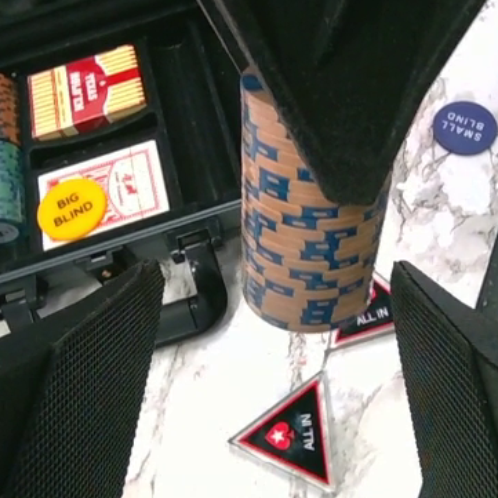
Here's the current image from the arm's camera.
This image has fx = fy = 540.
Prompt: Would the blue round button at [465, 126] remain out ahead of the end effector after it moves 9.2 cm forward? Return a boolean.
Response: True

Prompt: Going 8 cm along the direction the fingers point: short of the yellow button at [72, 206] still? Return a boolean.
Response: True

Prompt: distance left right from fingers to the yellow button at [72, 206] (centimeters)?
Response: left 15.3

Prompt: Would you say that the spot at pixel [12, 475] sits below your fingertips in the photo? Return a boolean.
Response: True

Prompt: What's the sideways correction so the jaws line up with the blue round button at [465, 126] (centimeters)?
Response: right 13.3

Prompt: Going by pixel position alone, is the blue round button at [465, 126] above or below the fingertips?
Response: Above

